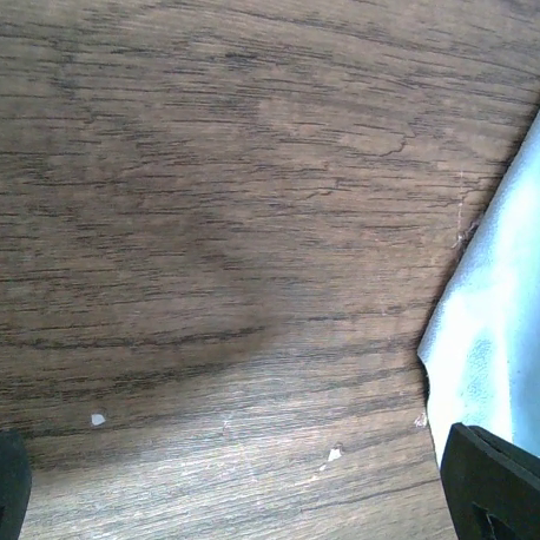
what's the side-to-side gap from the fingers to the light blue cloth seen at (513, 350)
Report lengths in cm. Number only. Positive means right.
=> 9.6
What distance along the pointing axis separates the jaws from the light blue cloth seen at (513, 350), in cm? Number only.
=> 6.3
